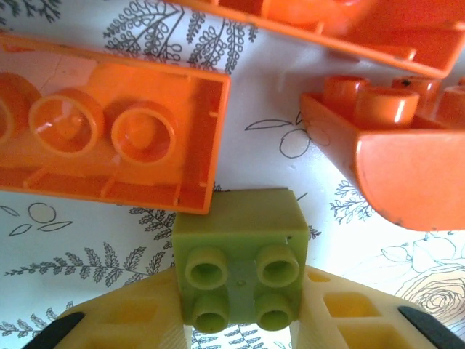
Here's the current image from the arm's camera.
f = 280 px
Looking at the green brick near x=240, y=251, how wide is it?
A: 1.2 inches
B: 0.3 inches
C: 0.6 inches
A
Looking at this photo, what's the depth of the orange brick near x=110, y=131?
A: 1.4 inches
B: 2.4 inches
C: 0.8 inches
B
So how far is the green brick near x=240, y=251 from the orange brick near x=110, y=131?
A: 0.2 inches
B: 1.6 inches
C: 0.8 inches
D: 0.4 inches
B
